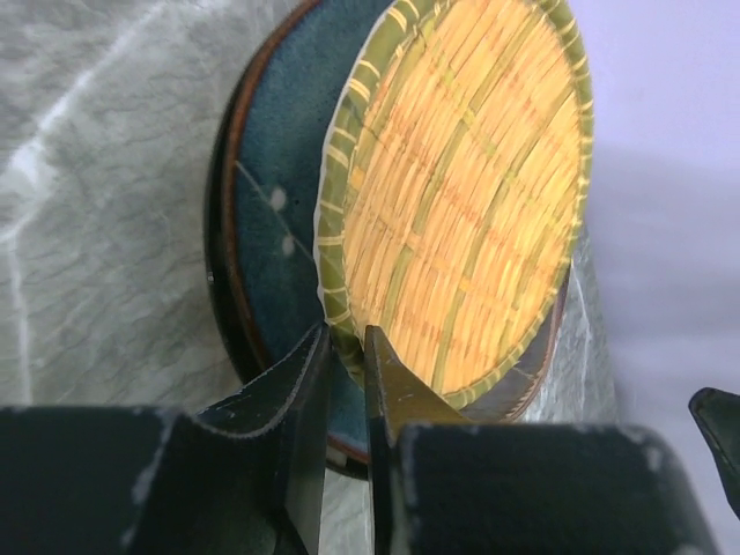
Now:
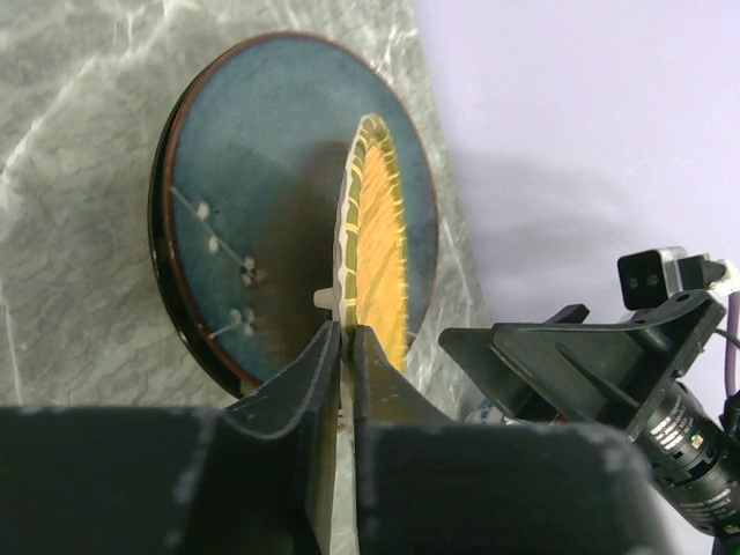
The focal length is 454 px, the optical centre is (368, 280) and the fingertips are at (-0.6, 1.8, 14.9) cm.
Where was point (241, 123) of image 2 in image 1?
[336, 88]
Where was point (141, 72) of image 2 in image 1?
[219, 24]
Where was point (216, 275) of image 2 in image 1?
[289, 288]
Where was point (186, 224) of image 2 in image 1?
[253, 215]
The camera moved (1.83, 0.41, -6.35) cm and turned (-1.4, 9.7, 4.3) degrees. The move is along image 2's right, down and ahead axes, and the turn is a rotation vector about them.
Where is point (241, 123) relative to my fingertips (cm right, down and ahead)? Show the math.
In image 1: (336, 88)
Lens distortion: small
Corrected for the turn = (336, 88) rotated by (1.4, -9.7, -4.3) degrees = (241, 75)
Parallax in y = 75 - 123 = -48 px
Pixels from centre = 75 - 280 = -205 px
Depth = (focal length * move down - pixels from centre * move ahead) / parallax = (454 * 0.41 - (-205) * (-6.35)) / (-48) = (186.14 - 1301.75) / (-48) = -1115.61 / (-48) = 23.2 cm
Right of the camera = (x - centre x) * depth / focal length = (241 - 368) * 23.2 / 454 = -6.5 cm
Down from the camera = (y - centre y) * depth / focal length = (123 - 280) * 23.2 / 454 = -8.0 cm
Offset = (right, down, depth) - fingertips = (-6.5, -8.0, 23.2) - (-0.6, 1.8, 14.9) = (-5.9, -9.8, 8.3) cm
Is that point where the fingertips would close? no
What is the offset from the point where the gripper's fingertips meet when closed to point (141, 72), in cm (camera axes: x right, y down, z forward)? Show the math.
In image 1: (219, 24)
Lens distortion: small
Corrected for the turn = (219, 24) rotated by (1.4, -9.7, -4.3) degrees = (103, 4)
Parallax in y = 4 - 72 = -68 px
Pixels from centre = 4 - 280 = -276 px
Depth = (focal length * move down - pixels from centre * move ahead) / parallax = (454 * 0.41 - (-276) * (-6.35)) / (-68) = (186.14 - 1752.6) / (-68) = -1566.46 / (-68) = 23.0 cm
Right of the camera: about -11.7 cm
Down from the camera: about -10.6 cm
Offset = (right, down, depth) - fingertips = (-11.7, -10.6, 23.0) - (-0.6, 1.8, 14.9) = (-11.1, -12.4, 8.1) cm
Is that point where the fingertips would close? no
